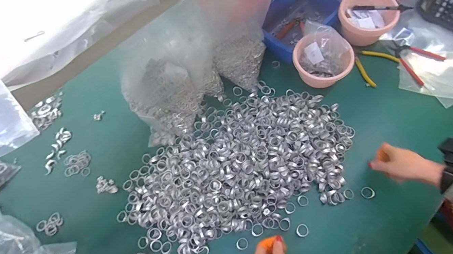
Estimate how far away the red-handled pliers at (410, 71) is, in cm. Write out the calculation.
Edge pixels: (392, 42), (445, 59)
True size parallel to the image plane ≈ 16.2 cm
Size in pixels = sqrt((445 - 392)^2 + (59 - 42)^2) = 56 px
Focal length ≈ 250 px
Depth = focal length * true size / size in pixels = 250 * 16.2 / 56 = 72.3 cm
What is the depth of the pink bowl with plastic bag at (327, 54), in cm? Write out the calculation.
Edge pixels: (316, 22), (316, 88)
True size parallel to the image plane ≈ 17.6 cm
Size in pixels = 88 - 22 = 66 px
Depth = focal length * true size / size in pixels = 250 * 17.6 / 66 = 66.7 cm
